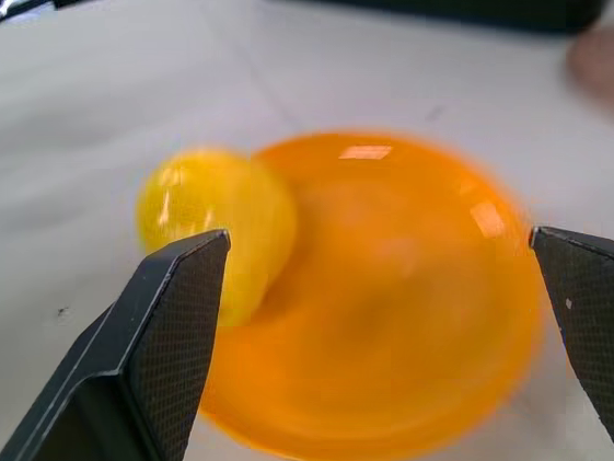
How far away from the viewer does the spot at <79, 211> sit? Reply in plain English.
The distance between the camera and the spot at <79, 211> comes out to 28.7 centimetres.
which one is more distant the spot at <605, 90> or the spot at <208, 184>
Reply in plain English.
From the camera's viewpoint, the farther of the spot at <605, 90> and the spot at <208, 184> is the spot at <605, 90>.
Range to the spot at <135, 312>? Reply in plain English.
The camera is separated from the spot at <135, 312> by 6.6 centimetres.
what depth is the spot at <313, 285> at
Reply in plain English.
The photo places the spot at <313, 285> at a depth of 23.2 centimetres.
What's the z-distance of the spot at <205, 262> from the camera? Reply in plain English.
As far as I can tell, the spot at <205, 262> is 8.8 centimetres from the camera.
